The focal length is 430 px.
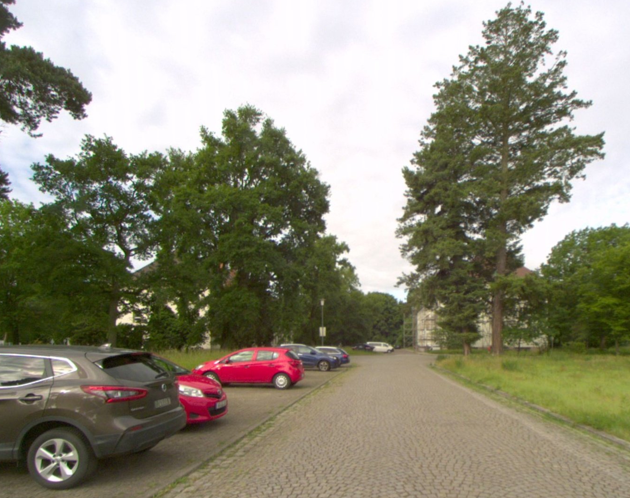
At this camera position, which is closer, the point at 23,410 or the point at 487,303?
the point at 23,410

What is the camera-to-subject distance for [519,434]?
22.1 feet

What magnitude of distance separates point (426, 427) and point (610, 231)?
195 feet

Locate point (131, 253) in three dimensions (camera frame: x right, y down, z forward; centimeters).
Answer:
(-1433, 67, 3798)

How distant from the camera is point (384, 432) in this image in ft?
24.0

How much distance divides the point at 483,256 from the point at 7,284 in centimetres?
4983

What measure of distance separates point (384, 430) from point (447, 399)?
200 inches

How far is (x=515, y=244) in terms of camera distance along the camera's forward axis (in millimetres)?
35471

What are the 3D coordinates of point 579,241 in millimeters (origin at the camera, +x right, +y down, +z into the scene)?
(37904, -1587, 57755)

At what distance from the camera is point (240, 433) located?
7.98 meters

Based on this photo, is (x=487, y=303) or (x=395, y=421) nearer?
(x=395, y=421)

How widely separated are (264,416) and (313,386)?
7006 millimetres

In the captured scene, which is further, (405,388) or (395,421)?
(405,388)

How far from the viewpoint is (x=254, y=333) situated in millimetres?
63185

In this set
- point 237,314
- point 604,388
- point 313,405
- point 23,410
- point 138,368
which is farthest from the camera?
point 237,314

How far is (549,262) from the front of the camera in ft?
199

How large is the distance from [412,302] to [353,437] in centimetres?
3391

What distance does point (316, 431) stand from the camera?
7750 mm

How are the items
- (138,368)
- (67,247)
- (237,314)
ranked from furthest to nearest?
(237,314) → (67,247) → (138,368)

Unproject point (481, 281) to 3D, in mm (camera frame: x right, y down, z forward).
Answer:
(14399, 2567, 35411)

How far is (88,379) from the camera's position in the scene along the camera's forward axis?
16.9 ft

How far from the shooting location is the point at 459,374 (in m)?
19.9

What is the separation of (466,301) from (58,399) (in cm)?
3387
